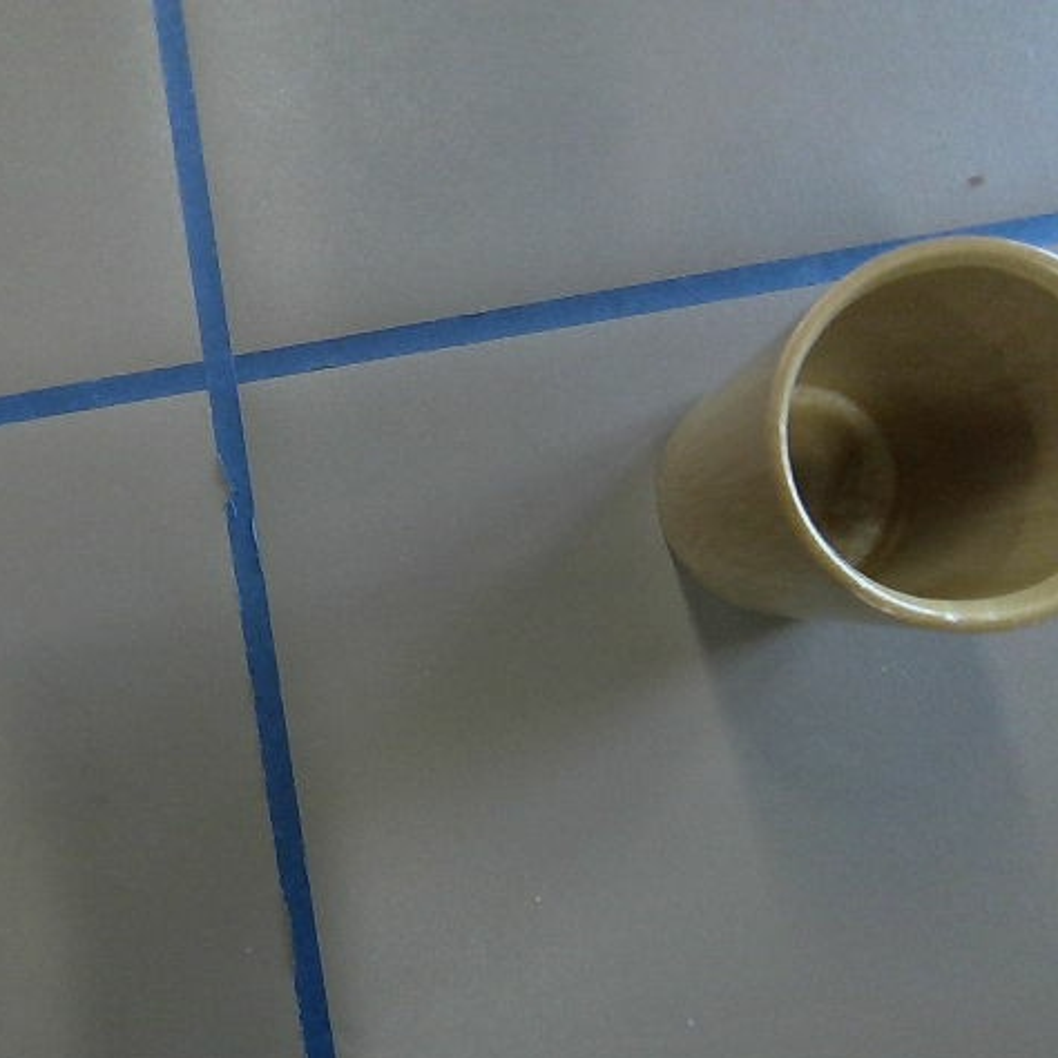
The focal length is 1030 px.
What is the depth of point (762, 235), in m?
0.35
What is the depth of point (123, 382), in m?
0.36
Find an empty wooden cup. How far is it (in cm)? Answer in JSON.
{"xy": [916, 447], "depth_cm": 31.5}
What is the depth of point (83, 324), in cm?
36.1
